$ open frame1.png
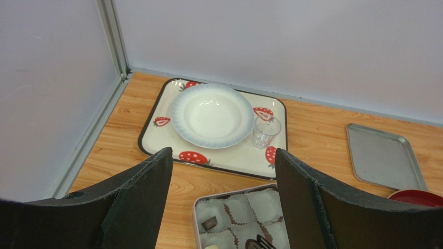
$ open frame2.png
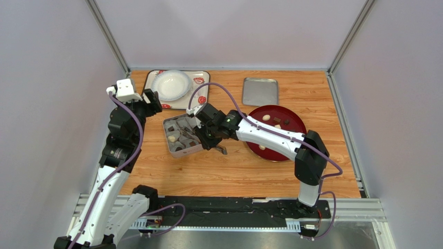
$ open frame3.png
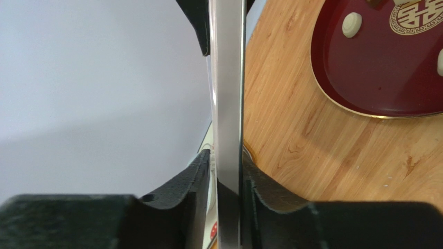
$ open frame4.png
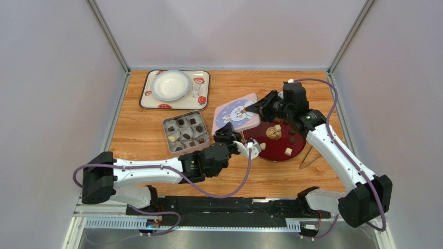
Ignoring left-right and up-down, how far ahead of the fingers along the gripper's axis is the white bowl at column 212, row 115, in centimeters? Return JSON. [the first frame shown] {"estimate_cm": 31.8}
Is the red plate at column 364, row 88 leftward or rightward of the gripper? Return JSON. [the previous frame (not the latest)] {"estimate": "right"}
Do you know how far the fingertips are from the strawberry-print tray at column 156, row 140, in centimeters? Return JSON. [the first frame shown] {"estimate_cm": 41.7}
